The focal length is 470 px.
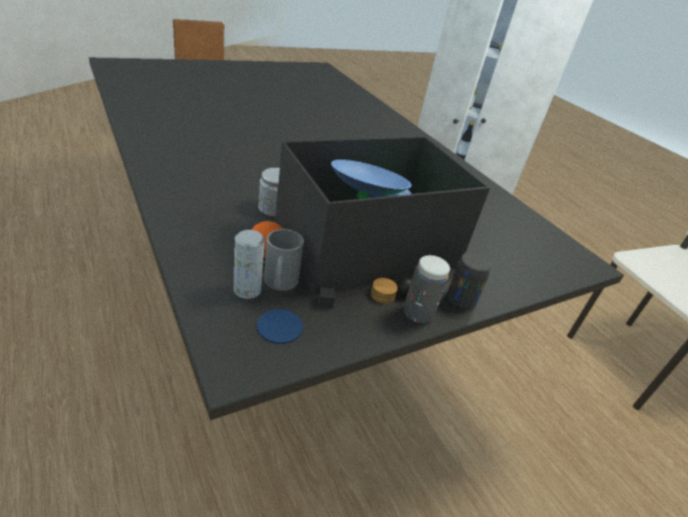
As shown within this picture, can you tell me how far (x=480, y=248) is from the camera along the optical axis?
4.000 ft

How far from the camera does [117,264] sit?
2047 mm

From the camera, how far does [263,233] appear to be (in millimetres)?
1003

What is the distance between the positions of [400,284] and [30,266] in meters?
1.699

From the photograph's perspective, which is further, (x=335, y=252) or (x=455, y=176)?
(x=455, y=176)

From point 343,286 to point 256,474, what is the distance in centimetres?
76.2

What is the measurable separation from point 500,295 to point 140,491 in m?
1.109

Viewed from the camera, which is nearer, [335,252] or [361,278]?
[335,252]

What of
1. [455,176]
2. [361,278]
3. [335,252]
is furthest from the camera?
[455,176]

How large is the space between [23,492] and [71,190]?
158.8 centimetres

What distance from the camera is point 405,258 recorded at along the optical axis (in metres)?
1.030

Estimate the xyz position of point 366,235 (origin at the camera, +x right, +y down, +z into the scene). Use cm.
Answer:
(4.6, -4.6, 93.7)

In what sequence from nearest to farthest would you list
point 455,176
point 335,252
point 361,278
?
point 335,252 < point 361,278 < point 455,176

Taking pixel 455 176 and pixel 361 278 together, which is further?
pixel 455 176

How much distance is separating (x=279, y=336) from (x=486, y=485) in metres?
1.027

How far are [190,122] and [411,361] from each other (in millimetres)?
1189

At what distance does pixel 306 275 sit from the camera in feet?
3.296

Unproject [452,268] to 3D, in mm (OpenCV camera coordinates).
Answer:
(260, 24, 1126)

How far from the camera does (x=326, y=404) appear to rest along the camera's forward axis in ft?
5.413

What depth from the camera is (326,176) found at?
1124mm

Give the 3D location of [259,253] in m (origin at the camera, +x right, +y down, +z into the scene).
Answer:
(-0.157, -0.009, 0.879)

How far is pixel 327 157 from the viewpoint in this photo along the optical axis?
1.093 meters

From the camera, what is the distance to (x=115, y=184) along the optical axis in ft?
8.318
